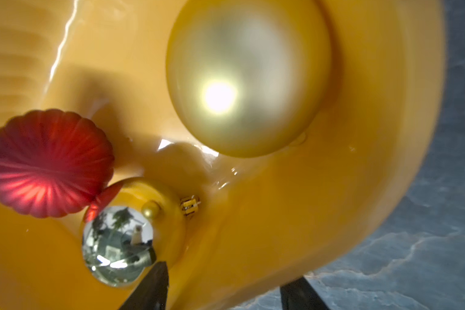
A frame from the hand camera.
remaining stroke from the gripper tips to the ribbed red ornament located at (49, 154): 0.035 m
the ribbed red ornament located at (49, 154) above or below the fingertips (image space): above
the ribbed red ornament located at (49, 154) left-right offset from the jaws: 0.093 m left
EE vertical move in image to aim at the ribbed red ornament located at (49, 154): up
